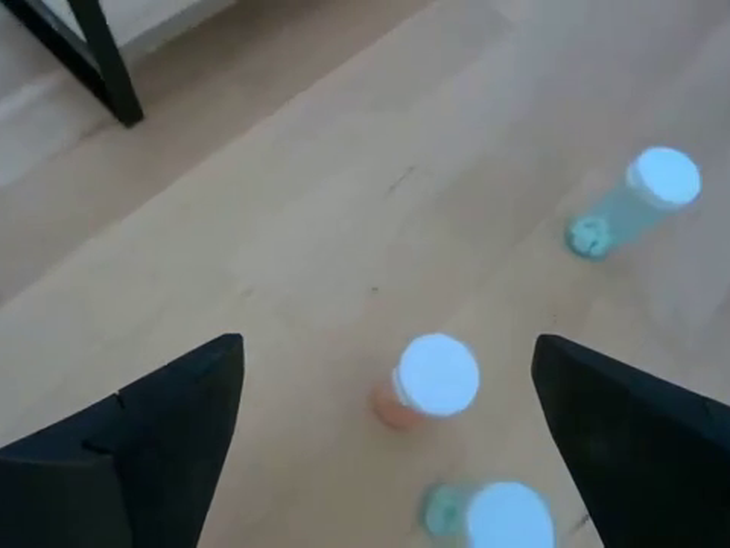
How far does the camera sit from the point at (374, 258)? 23.8 centimeters
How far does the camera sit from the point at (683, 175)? 20.6 centimeters
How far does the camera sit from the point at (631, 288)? 25.4 centimeters
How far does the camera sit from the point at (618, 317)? 24.6 centimeters
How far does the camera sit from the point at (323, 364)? 21.5 centimeters
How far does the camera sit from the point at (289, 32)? 28.3 centimeters
